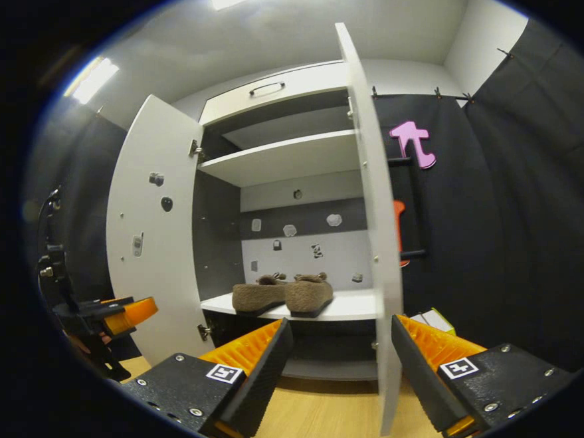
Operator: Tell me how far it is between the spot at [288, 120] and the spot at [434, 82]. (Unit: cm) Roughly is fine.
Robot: About 143 centimeters.
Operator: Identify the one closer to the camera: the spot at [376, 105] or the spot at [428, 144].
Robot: Closer: the spot at [428, 144]
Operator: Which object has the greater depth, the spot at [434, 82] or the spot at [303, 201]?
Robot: The spot at [434, 82] is more distant.
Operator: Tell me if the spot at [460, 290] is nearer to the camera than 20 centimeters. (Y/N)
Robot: N
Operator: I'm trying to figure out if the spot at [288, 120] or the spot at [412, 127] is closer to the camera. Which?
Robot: It's the spot at [288, 120].
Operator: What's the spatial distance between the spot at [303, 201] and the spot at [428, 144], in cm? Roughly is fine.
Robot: Close to 58 centimeters.
